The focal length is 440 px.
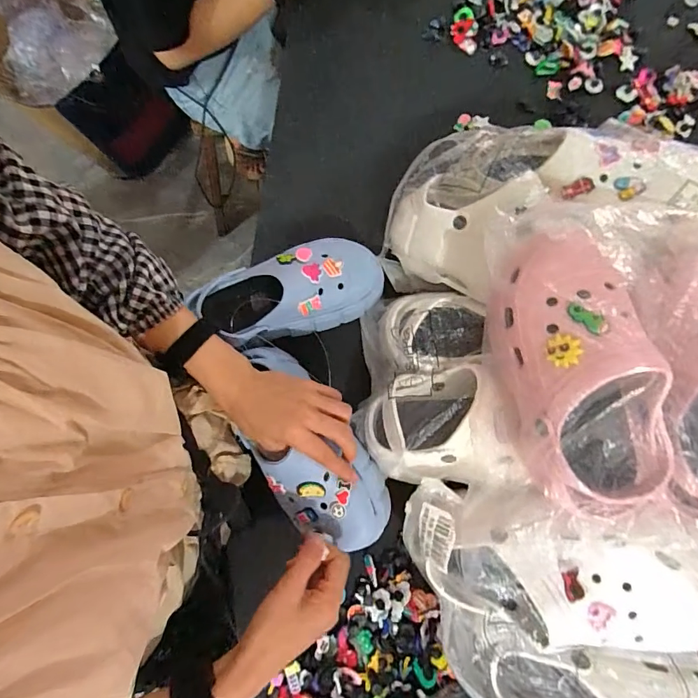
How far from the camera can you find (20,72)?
3.365 ft

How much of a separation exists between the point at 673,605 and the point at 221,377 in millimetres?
442

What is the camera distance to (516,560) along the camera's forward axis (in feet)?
1.365

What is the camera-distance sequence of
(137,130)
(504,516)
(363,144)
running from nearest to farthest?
(504,516), (363,144), (137,130)

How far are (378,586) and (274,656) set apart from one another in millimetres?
190

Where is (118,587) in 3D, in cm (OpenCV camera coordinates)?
(-13.0, 13.4, 24.1)

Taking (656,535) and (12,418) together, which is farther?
(656,535)

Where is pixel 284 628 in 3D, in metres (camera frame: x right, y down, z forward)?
(-0.056, 0.239, 0.375)

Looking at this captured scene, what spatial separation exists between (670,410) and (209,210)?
129.5 centimetres

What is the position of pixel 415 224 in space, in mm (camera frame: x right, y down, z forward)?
(78, -150, 526)

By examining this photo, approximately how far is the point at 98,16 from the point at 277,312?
114.6 centimetres

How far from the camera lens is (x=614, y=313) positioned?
1.173ft

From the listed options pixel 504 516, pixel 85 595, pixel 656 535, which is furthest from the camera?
pixel 504 516

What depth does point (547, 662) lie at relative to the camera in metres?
0.415

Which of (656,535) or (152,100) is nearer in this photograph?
(656,535)

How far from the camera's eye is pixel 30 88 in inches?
40.87

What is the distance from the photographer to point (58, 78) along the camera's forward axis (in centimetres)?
102.3

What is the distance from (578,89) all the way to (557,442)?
1.905ft

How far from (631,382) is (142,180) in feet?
4.560

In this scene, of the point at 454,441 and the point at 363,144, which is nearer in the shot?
the point at 454,441

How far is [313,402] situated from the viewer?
0.434 m

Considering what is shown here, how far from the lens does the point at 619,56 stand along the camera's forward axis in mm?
676

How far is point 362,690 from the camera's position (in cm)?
50.0
